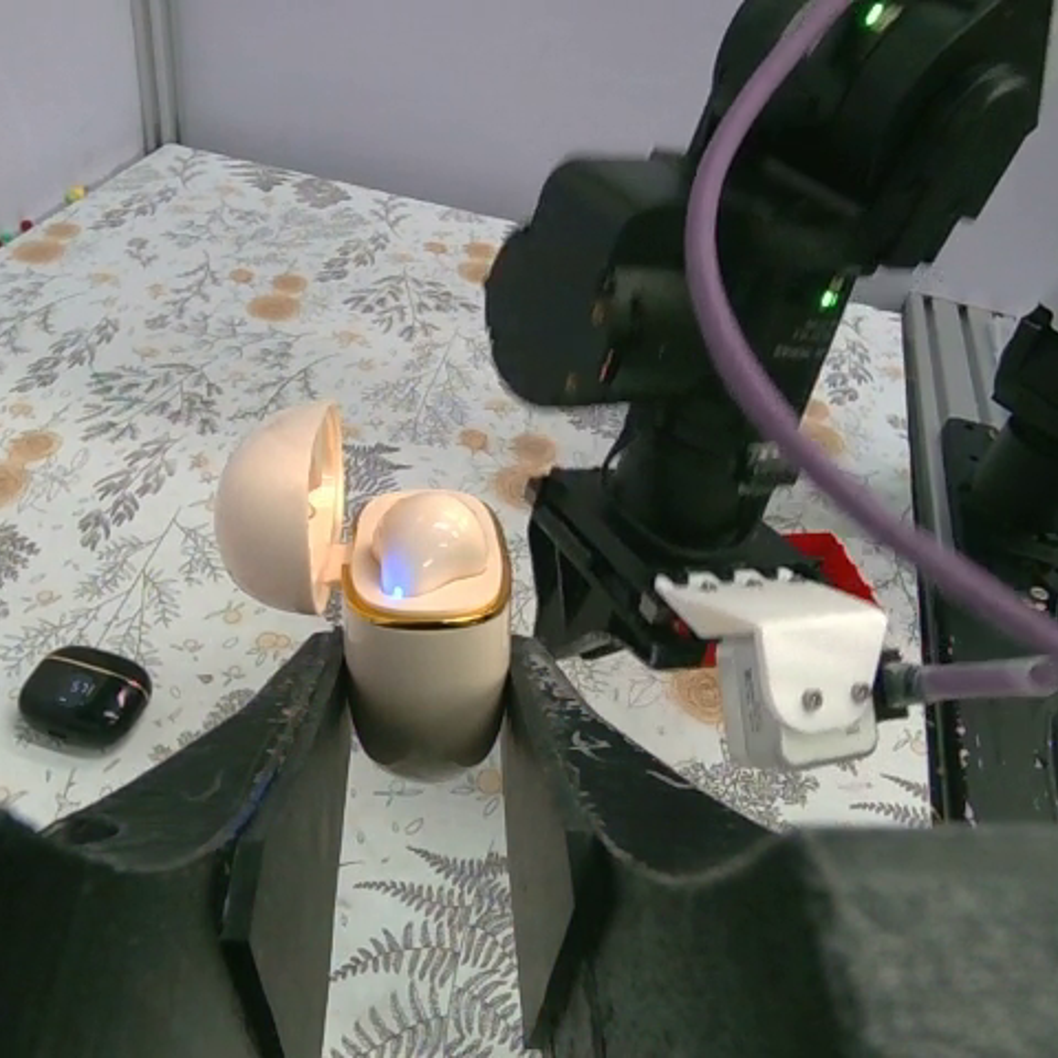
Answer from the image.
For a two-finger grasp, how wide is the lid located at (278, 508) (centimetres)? 1.6 centimetres
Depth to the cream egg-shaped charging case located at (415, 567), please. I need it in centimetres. 12.1 centimetres
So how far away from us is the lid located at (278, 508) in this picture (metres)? 0.116 metres
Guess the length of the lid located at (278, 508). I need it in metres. 0.026 metres
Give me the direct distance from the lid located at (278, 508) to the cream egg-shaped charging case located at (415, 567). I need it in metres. 0.019 metres
